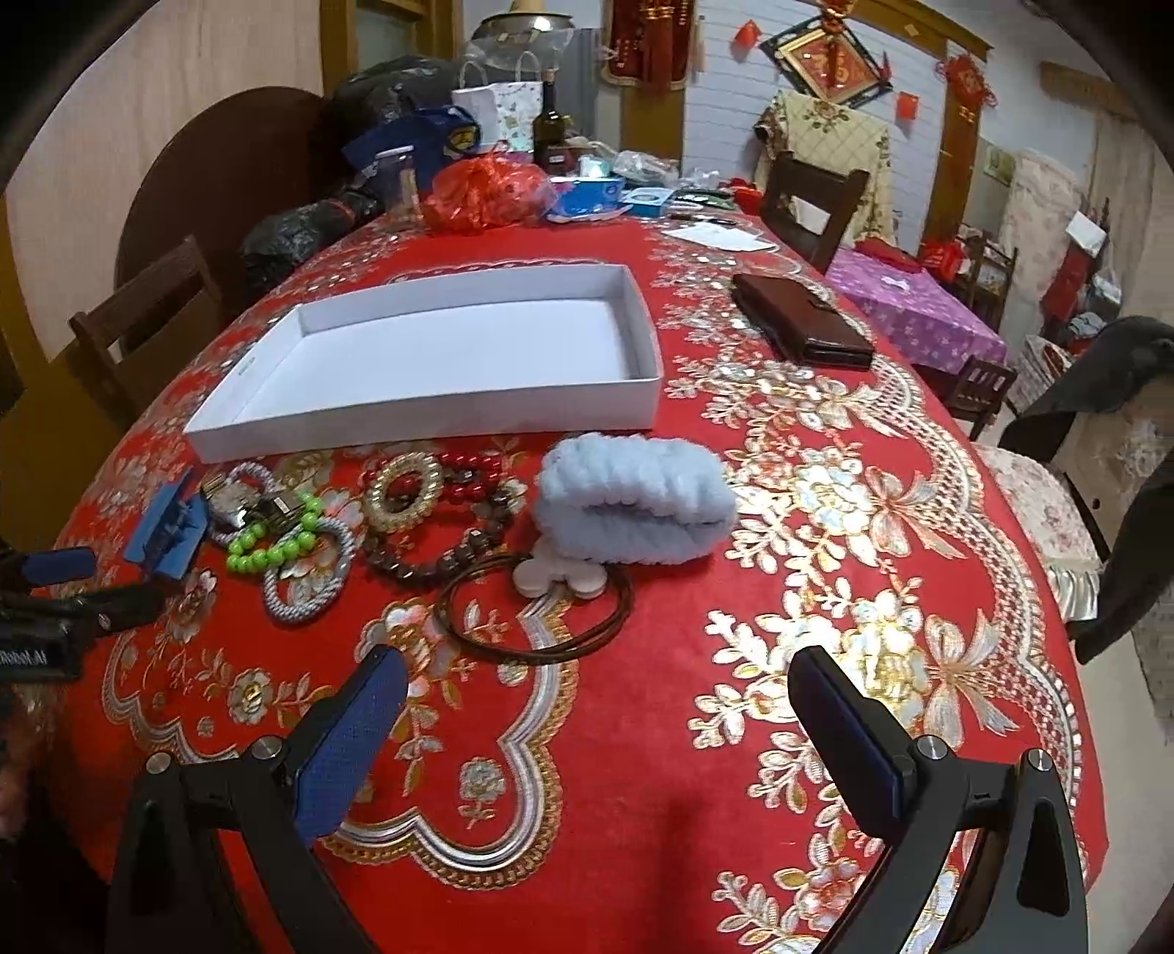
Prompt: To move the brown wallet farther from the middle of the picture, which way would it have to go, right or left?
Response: Right

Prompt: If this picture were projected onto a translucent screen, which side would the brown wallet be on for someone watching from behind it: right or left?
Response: Left

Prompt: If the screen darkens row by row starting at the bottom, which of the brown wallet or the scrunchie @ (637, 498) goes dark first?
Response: The scrunchie

